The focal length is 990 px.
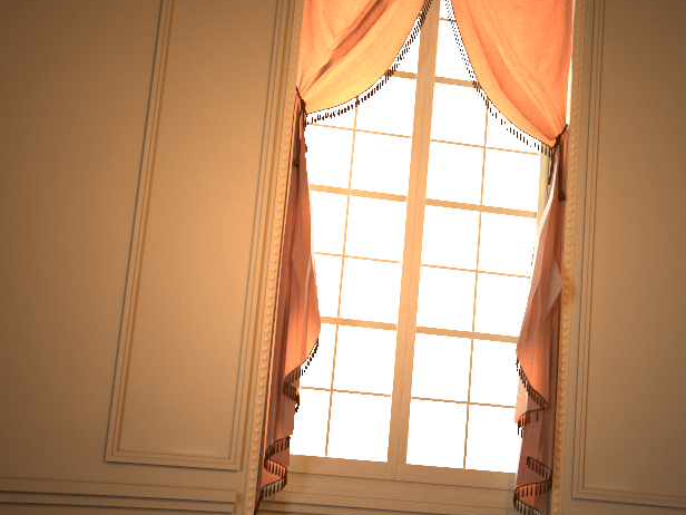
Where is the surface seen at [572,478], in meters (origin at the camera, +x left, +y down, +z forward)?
(-1.02, 0.98, 4.35)

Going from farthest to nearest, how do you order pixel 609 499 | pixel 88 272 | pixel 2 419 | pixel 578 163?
pixel 578 163
pixel 609 499
pixel 88 272
pixel 2 419

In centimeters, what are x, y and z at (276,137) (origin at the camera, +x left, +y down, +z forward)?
(30, -54, 443)

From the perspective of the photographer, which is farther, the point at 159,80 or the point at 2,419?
the point at 159,80

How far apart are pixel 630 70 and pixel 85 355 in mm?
2807

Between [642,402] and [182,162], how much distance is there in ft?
7.48

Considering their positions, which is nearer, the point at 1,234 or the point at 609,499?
the point at 1,234

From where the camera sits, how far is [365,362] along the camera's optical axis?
15.1 feet

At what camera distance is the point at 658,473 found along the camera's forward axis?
431cm

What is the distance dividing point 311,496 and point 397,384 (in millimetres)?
645

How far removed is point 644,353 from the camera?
4.42 meters

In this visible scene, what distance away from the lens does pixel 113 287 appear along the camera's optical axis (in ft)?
13.2

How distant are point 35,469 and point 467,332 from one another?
204 centimetres

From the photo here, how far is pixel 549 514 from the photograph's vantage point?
435cm

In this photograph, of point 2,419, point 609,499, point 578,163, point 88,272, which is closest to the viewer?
point 2,419

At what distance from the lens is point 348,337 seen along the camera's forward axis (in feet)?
15.1

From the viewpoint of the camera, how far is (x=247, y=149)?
14.3 feet

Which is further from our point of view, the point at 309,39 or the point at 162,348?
the point at 309,39

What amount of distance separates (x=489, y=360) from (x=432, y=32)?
1.64 meters

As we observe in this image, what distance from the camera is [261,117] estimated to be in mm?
4418

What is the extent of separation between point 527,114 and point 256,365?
172 centimetres

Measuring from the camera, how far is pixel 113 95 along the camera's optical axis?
4.11 m

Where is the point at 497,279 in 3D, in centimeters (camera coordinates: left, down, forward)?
(-74, 11, 476)
